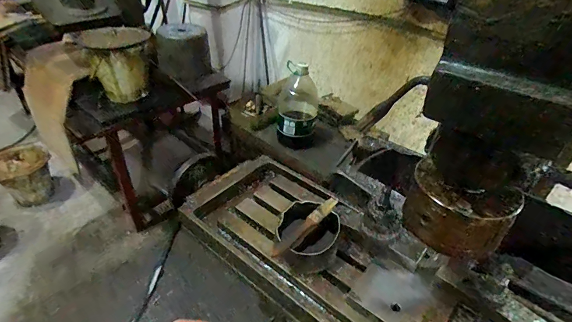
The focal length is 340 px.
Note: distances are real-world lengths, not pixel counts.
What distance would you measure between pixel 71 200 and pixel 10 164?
33.7cm

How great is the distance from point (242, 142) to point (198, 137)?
69.1cm

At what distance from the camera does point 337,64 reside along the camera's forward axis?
75.74 inches

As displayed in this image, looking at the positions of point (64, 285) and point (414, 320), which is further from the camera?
point (64, 285)

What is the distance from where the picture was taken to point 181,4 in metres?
2.493

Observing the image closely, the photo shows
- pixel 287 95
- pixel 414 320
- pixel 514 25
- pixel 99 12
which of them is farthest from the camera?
pixel 287 95

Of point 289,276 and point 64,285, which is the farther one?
point 64,285

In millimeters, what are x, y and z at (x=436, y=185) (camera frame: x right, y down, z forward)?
(186, 30, 423)

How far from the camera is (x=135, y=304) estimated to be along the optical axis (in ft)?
4.744

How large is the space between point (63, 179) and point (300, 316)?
1.848m

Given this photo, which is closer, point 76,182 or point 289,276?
point 289,276

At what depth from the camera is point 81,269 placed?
58.44 inches

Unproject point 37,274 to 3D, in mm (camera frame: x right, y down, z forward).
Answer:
(-1038, 474, 1433)

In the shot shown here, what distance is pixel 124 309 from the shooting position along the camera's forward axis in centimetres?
141.7

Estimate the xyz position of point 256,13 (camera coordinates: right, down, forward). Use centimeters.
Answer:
(-18.5, -92.4, 214.6)

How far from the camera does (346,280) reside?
1.805 feet

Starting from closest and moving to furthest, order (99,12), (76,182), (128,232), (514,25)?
(514,25) → (99,12) → (128,232) → (76,182)

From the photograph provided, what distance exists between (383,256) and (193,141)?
1999 millimetres

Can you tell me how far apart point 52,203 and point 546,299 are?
210.6 cm

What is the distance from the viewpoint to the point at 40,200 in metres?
1.821

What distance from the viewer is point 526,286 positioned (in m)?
0.543

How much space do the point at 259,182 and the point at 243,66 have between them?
1745mm

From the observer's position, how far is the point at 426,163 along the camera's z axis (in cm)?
45.4
